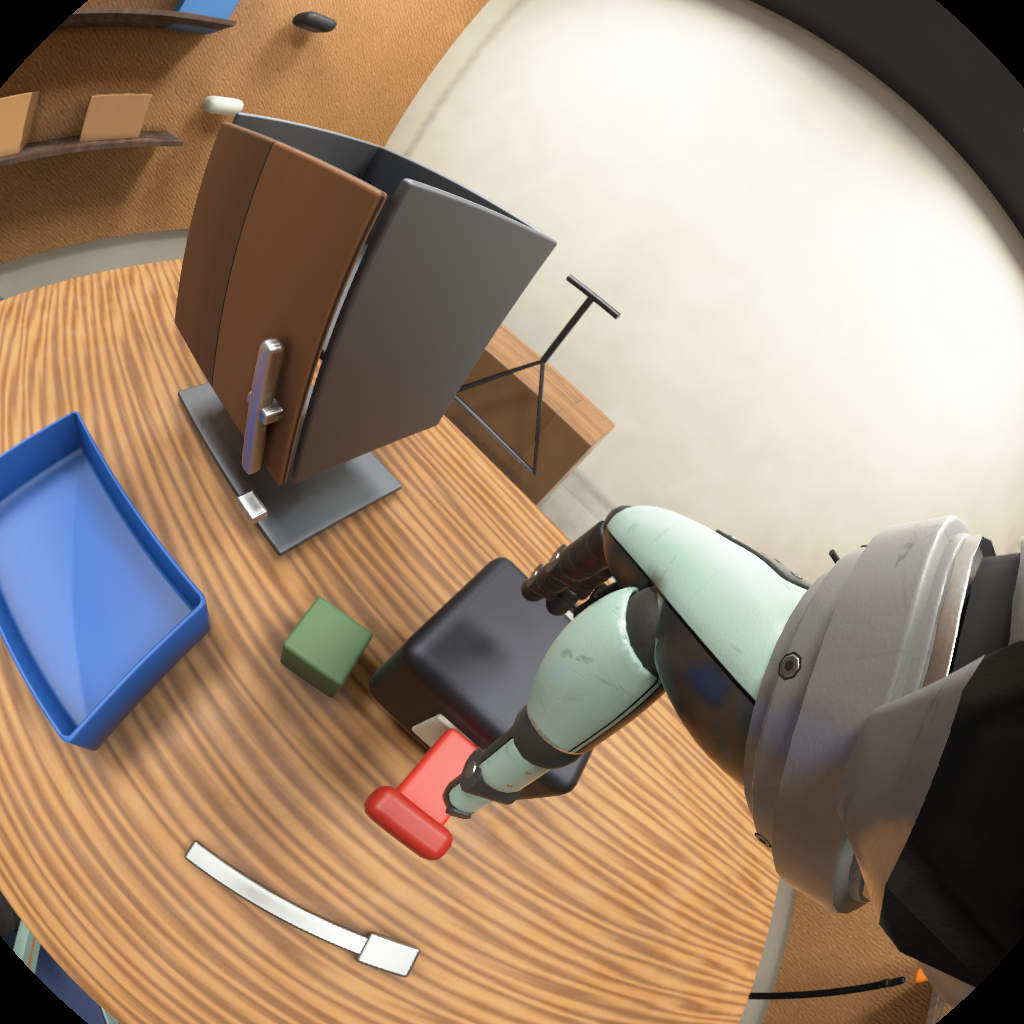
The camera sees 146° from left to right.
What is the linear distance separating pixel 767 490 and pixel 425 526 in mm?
1986

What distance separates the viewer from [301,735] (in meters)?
0.25

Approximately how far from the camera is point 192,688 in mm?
220

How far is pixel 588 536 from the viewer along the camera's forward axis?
151mm

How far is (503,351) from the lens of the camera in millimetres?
1453

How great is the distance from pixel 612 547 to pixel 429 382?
9.96 inches

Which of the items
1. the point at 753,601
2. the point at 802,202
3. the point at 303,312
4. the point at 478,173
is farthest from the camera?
the point at 478,173

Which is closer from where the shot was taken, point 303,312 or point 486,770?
point 486,770

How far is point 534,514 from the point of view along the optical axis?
59.6 cm

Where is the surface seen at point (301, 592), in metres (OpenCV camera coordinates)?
(-0.194, 0.074, 0.329)

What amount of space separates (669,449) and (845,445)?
3.206ft

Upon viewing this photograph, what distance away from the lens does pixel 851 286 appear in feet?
3.91

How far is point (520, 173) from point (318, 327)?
2.37 m

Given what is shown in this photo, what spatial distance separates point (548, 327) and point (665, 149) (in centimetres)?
122.0

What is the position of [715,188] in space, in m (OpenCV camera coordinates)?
(0.983, -1.563, 1.310)

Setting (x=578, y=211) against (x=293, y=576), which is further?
(x=578, y=211)

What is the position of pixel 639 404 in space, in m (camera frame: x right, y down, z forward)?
(0.672, -0.567, 1.990)

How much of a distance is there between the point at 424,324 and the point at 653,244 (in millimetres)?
1962

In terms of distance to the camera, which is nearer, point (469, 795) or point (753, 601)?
point (753, 601)

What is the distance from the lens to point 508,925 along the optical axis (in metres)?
0.22

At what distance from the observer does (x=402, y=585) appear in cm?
39.8

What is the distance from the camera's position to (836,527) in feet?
5.49

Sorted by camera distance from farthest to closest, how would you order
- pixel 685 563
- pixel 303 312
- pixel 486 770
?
pixel 303 312
pixel 486 770
pixel 685 563
